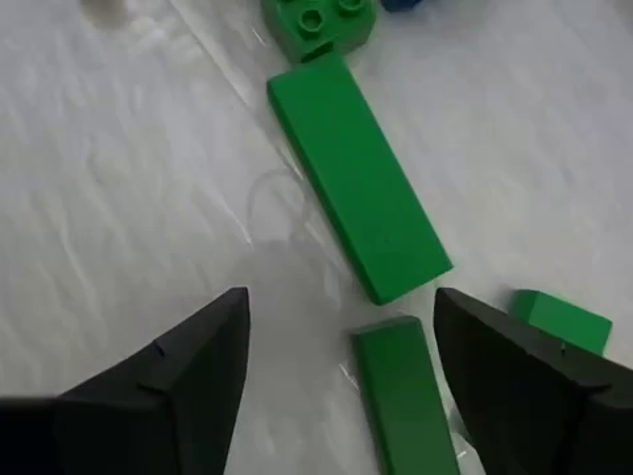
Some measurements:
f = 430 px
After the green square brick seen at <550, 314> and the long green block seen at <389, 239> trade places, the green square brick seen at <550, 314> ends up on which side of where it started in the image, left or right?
left
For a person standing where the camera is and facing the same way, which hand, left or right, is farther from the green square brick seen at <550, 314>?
left
